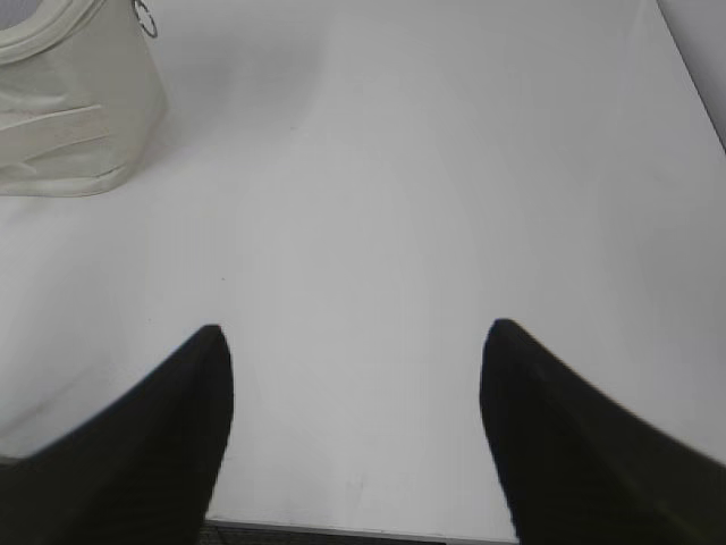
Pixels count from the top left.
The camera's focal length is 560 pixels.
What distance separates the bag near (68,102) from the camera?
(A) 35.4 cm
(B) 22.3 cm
A
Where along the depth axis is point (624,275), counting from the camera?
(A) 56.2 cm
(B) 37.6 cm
B
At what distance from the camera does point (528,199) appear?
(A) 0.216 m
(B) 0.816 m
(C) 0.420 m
C
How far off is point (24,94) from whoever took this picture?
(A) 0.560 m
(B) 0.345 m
B
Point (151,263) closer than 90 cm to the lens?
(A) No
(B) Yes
B
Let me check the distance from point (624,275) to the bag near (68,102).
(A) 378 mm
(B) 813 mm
A
